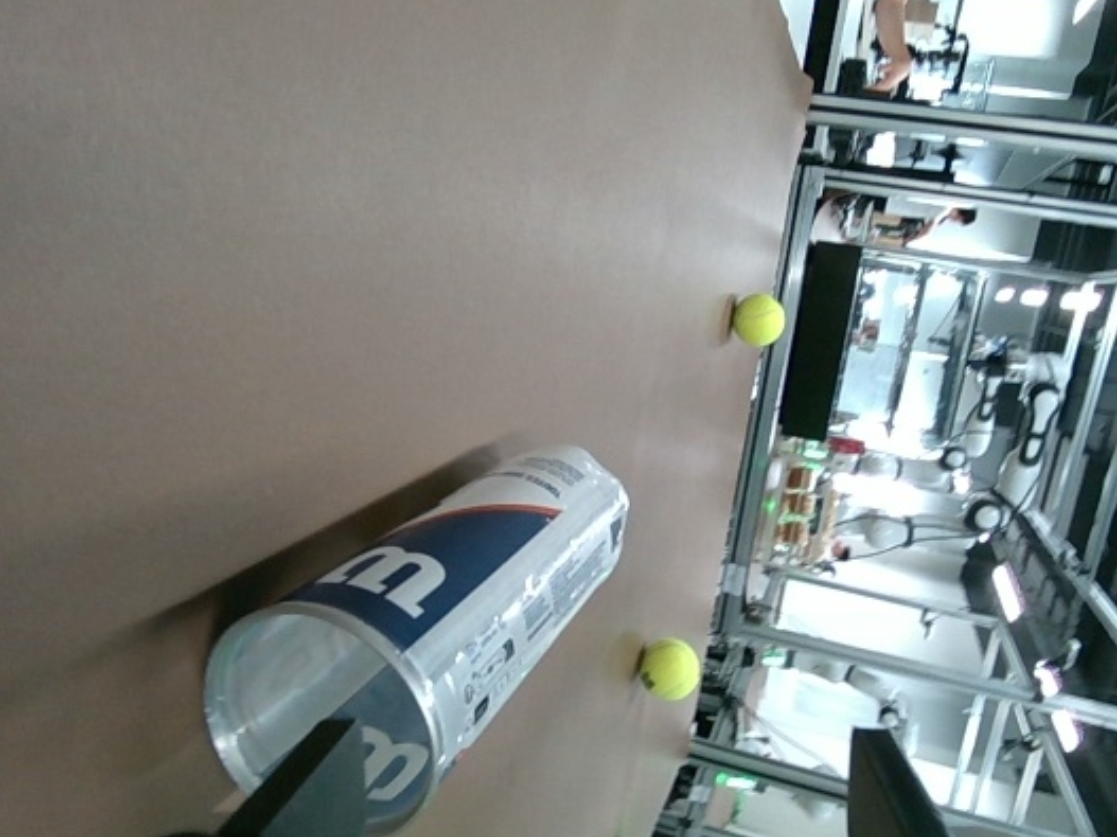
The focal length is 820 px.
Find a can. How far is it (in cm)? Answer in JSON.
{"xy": [414, 638], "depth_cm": 23.4}
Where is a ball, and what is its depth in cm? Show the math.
Location: (668, 664)
Endpoints: (662, 698), (676, 641)
Span in the image = √((676 − 662)² + (698 − 641)²) = 59 px
True span ≈ 6.5 cm
Depth = focal length × true span ÷ span in the image = 820 × 6.5 ÷ 59 = 90.3 cm
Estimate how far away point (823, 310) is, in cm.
196.5
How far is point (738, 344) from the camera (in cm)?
117.6
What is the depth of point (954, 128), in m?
1.264
